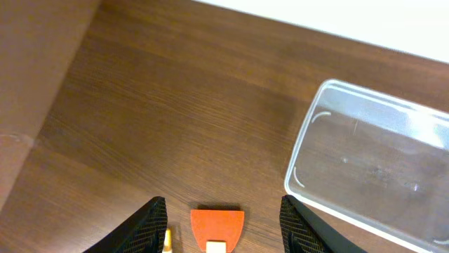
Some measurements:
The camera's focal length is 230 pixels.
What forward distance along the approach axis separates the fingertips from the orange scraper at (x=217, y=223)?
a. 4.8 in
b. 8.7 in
b

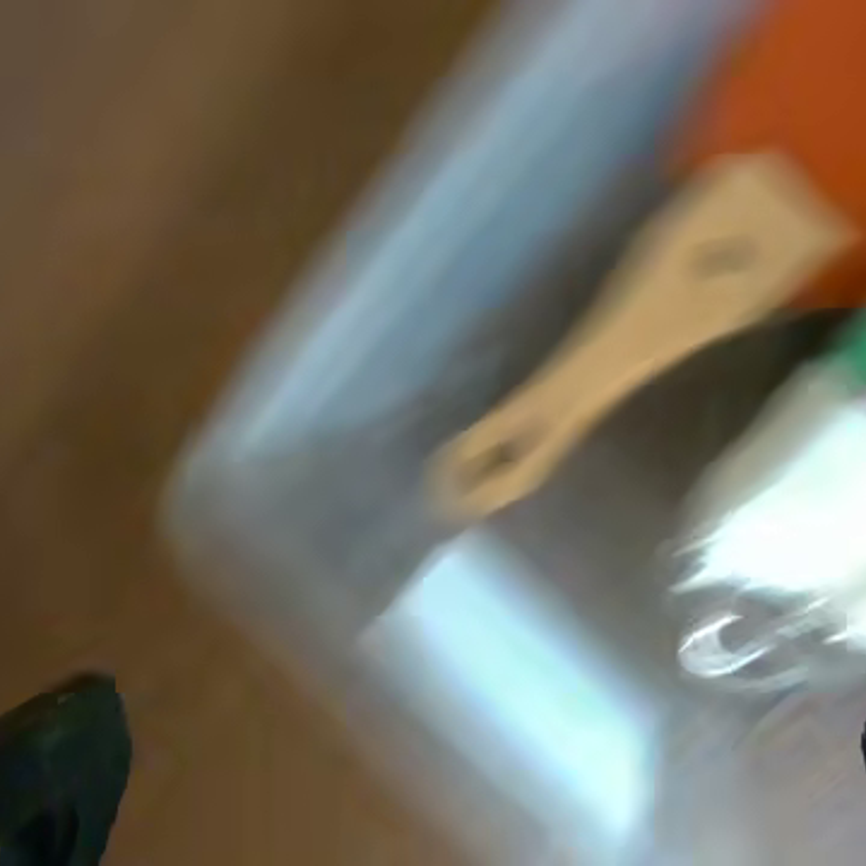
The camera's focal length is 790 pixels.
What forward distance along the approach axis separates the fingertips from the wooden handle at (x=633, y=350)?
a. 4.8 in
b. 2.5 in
a

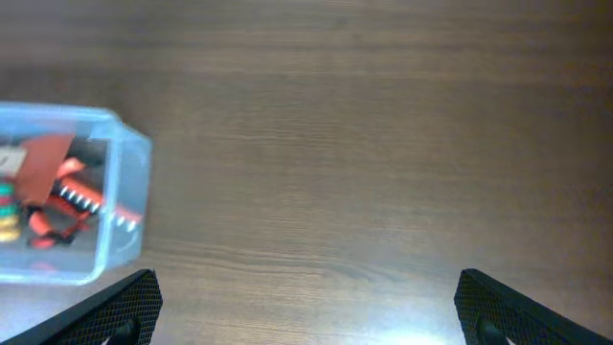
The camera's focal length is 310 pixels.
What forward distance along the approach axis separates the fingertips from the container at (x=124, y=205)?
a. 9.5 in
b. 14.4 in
a

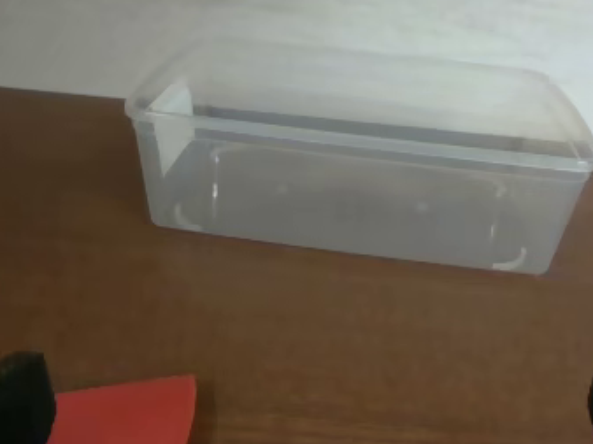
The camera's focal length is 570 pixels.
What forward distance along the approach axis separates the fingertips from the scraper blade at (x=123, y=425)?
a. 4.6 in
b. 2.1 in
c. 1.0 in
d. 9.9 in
a

